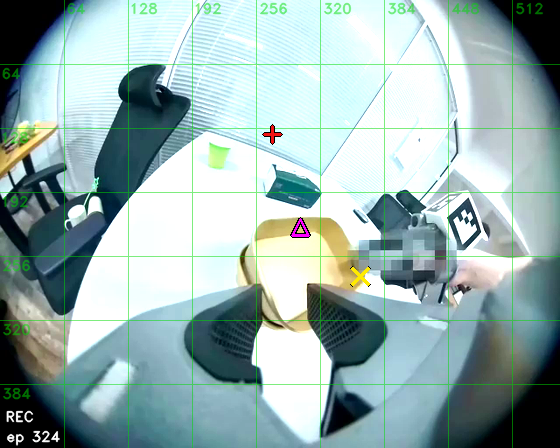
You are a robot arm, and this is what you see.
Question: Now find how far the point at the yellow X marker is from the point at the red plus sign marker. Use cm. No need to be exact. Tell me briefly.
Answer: About 77 centimetres, straight-line.

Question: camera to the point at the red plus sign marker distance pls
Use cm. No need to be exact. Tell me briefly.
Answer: Depth: 66 centimetres.

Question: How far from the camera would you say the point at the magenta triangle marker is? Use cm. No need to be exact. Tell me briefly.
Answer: Somewhere near 17 centimetres.

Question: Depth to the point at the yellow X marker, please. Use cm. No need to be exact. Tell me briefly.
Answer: 15 centimetres from the camera.

